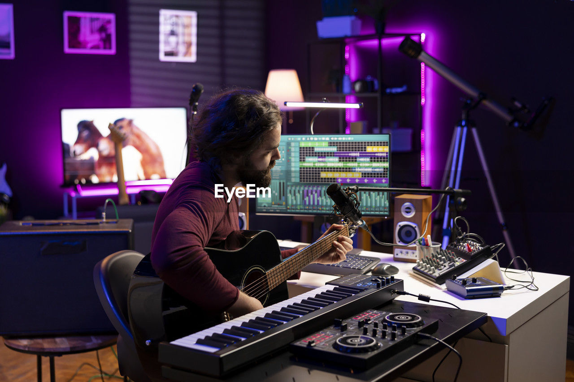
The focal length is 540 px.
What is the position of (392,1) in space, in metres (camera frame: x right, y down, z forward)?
(0.90, -1.63, 4.65)

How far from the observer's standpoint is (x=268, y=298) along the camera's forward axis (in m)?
1.70

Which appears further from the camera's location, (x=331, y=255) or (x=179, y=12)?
(x=179, y=12)

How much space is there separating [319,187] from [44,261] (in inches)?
48.0

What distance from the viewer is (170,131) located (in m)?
4.81

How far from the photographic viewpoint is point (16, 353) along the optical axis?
3.22 m

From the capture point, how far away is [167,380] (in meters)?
1.39

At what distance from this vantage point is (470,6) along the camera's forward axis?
4.21 m

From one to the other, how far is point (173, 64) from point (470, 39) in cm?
270

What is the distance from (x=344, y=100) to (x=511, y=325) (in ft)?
11.4

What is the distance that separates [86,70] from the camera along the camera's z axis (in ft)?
16.0

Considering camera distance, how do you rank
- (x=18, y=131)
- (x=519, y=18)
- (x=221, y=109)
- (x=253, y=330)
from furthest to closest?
1. (x=18, y=131)
2. (x=519, y=18)
3. (x=221, y=109)
4. (x=253, y=330)

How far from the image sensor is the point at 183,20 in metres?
5.18

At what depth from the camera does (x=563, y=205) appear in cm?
356

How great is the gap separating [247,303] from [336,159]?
1137mm

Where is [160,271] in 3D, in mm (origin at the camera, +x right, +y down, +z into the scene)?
(-325, 206, 1390)

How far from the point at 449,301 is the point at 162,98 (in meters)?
4.06

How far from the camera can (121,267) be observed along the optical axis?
1.81 m

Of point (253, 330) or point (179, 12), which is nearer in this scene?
point (253, 330)

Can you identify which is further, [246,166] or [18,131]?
[18,131]

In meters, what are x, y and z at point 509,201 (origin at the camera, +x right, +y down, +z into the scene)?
(1.65, 0.08, 4.02)

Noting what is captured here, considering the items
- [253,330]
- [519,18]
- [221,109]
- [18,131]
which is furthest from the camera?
[18,131]

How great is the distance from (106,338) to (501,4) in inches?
140
